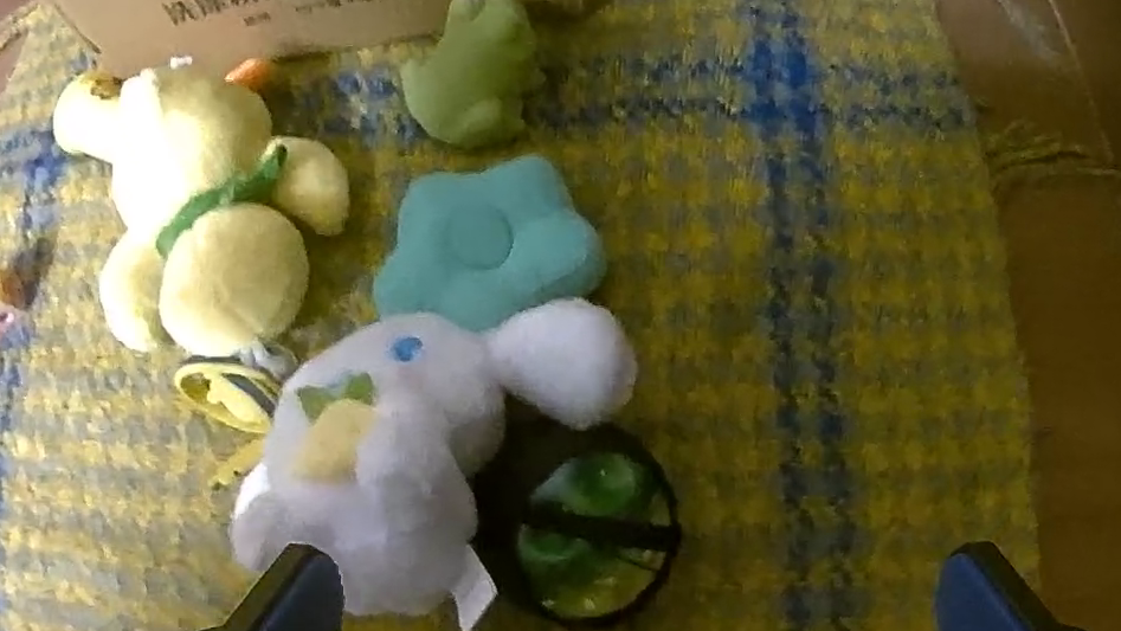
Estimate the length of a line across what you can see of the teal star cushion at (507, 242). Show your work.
Physical size ≈ 7.3 cm
Edge pixels: (384, 265), (592, 227)
Size in the image = √((592 − 384)² + (265 − 227)²) = 211 px
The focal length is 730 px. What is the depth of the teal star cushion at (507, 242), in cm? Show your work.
Depth = focal length × physical size / size in the image = 730 × 7.3 / 211 = 25.3 cm
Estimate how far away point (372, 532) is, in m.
0.163
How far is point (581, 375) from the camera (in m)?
0.199
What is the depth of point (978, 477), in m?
0.243
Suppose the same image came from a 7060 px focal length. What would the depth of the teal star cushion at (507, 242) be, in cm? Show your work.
Depth = focal length × physical size / size in the image = 7060 × 7.3 / 211 = 244.3 cm
